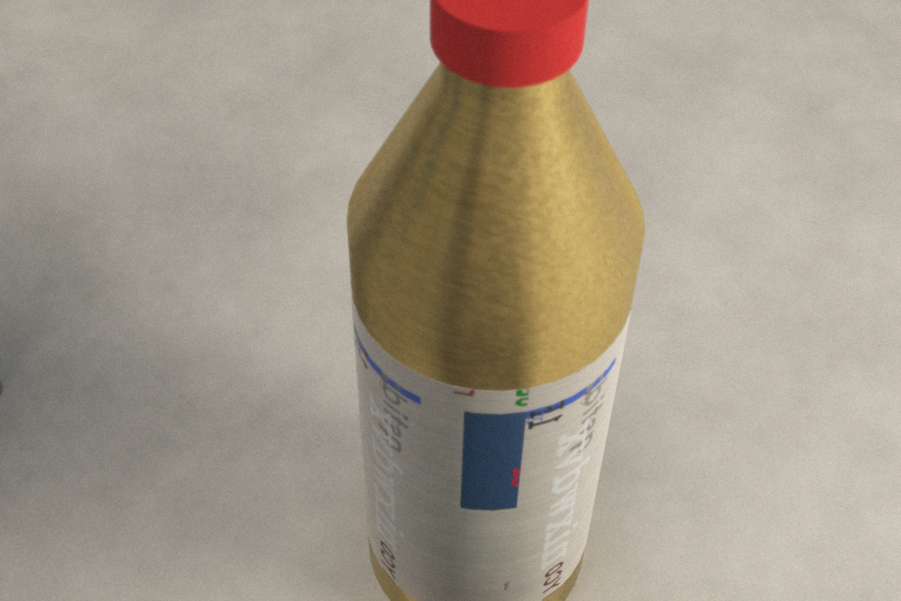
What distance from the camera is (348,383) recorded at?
1.419ft

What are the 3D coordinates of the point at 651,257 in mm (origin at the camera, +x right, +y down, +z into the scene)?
(75, -16, 473)

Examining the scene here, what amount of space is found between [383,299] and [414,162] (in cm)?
3.2

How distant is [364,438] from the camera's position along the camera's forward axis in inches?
13.11

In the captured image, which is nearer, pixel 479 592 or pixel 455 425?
pixel 455 425

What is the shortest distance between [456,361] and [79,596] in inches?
6.82

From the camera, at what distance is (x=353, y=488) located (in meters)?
0.406

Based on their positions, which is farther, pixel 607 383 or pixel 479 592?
pixel 479 592

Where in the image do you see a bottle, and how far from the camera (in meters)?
(490, 310), 0.261 meters

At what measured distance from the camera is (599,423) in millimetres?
312

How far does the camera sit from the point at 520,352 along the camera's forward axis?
0.881 ft

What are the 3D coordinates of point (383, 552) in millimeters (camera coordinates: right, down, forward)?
(-19, 72, 362)

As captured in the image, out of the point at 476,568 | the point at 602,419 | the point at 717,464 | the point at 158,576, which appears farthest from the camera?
the point at 717,464

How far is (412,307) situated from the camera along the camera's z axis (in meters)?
0.266

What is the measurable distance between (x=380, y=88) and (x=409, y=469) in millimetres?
256

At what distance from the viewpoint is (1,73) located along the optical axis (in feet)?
1.755

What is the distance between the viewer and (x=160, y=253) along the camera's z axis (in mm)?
470

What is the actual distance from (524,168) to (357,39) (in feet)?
1.056
